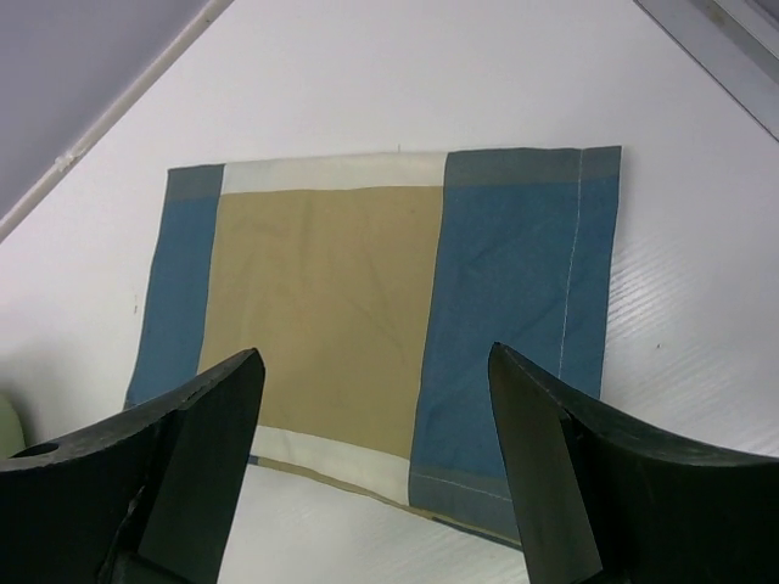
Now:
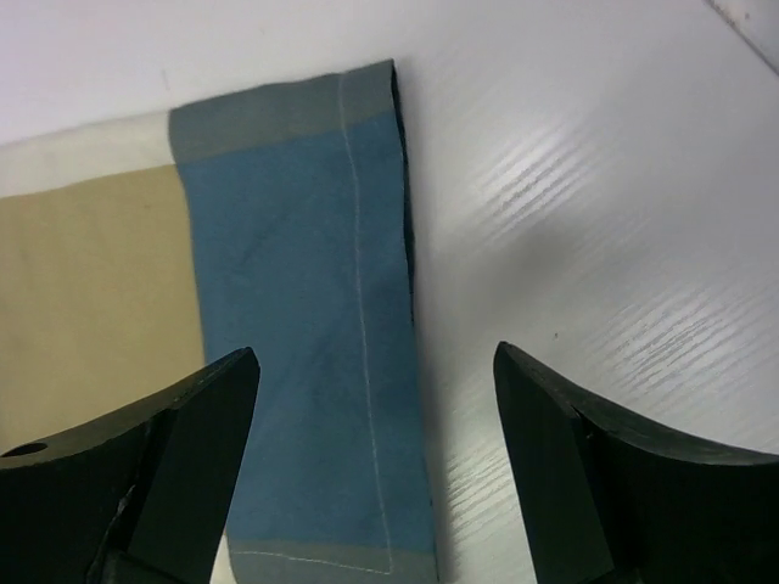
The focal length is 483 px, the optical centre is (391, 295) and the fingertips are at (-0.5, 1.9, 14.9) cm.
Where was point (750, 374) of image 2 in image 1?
out of view
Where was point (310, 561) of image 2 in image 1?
[478, 491]
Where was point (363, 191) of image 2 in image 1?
[582, 225]
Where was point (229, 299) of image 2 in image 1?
[459, 283]
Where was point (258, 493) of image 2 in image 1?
[444, 431]
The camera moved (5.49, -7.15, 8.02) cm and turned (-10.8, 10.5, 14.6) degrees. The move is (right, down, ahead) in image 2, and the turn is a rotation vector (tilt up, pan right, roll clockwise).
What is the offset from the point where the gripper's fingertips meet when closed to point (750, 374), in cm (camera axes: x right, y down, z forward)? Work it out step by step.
In image 1: out of view, so can't triangulate
Depth by eye ≈ 18.0 cm
Right of the camera ≈ 13.6 cm
Down from the camera ≈ 3.0 cm
From the fingertips = (right, down, depth) - fingertips = (13.6, 3.0, 18.0) - (-0.5, 1.9, 14.9) = (14.1, 1.1, 3.1) cm
If I closed now, would that point be between the fingertips? no
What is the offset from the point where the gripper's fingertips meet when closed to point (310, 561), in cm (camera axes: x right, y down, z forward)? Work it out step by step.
In image 1: (478, 491)
Lens distortion: small
With the camera's turn undone = (478, 491) rotated by (10.8, -10.5, -14.6) degrees = (419, 374)
Parallax in y = 374 - 561 = -187 px
Pixels from centre = 374 - 295 = 79 px
Depth = (focal length * move down - pixels from centre * move ahead) / parallax = (483 * (-7.15) - 79 * 8.02) / (-187) = (-3453.45 - 633.58) / (-187) = -4087.03 / (-187) = 21.9 cm
Right of the camera ≈ -3.7 cm
Down from the camera ≈ 12.3 cm
From the fingertips = (right, down, depth) - fingertips = (-3.7, 12.3, 21.9) - (-0.5, 1.9, 14.9) = (-3.2, 10.4, 7.0) cm
If I closed now, would that point be between the fingertips? no
